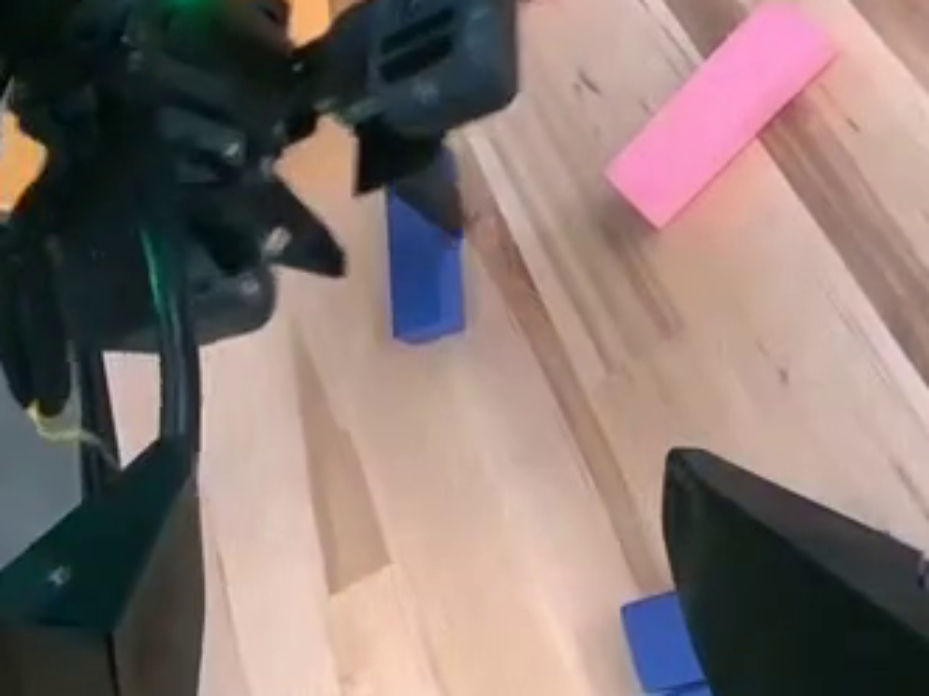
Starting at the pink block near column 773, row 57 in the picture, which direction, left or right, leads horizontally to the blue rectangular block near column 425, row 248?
left
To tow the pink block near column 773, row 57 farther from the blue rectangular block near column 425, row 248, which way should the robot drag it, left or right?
right
